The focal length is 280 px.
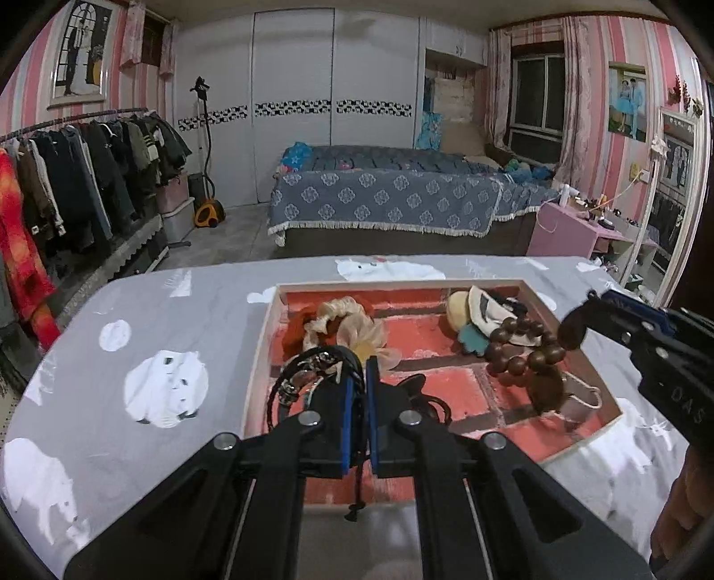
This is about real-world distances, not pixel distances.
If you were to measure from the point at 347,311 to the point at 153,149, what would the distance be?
2133 mm

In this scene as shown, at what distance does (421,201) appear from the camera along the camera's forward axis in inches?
53.98

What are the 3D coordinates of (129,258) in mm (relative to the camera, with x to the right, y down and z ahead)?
(-1608, -242, 1428)

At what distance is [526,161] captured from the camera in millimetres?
2366

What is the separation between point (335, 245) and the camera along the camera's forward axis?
4.660ft

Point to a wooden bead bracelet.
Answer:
(520, 348)

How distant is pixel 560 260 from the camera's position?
1.518ft

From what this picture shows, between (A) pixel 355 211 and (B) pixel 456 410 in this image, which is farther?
(A) pixel 355 211

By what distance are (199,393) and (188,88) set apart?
11.838ft

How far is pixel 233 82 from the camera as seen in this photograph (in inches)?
86.59

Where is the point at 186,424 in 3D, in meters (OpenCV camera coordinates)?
(-0.150, 0.115, 0.186)

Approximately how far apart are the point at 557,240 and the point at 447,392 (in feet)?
5.630

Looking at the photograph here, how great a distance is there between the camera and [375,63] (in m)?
2.352

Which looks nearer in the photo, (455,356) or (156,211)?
(455,356)

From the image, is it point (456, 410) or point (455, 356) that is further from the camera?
point (455, 356)

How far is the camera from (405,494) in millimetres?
154

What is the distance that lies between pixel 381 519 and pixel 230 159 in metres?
3.452

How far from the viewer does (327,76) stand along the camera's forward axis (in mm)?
2390
